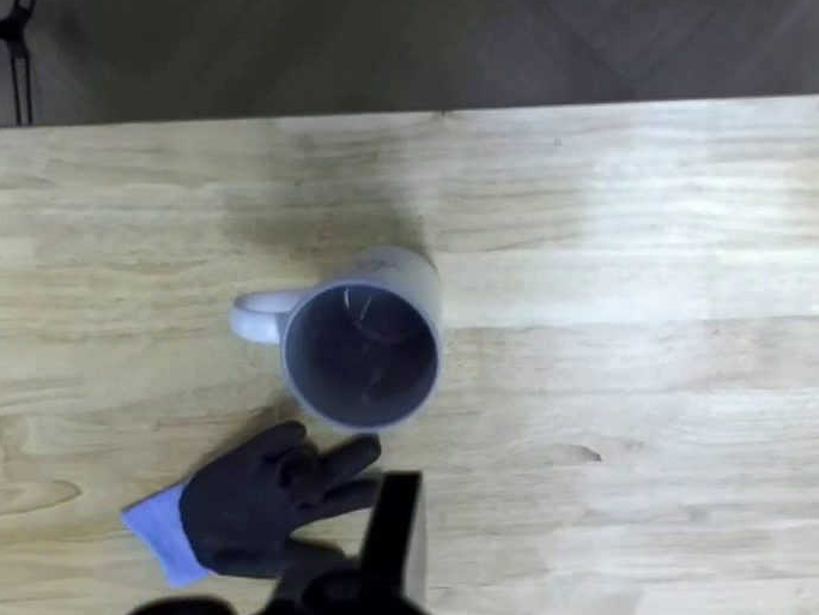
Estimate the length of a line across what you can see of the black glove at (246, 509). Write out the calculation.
True size ≈ 12.5 cm
Endpoints: (184, 527), (352, 479)
Size in pixels = √((352 − 184)² + (527 − 479)²) = 175 px
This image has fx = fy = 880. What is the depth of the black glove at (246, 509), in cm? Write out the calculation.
Distance from the camera = focal length × true size ÷ size in pixels = 880 × 12.5 ÷ 175 = 62.9 cm
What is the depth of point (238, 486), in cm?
60.5
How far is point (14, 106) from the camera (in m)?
1.146
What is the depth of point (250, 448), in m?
0.593
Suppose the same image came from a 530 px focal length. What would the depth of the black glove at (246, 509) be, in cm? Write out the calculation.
Distance from the camera = focal length × true size ÷ size in pixels = 530 × 12.5 ÷ 175 = 37.9 cm
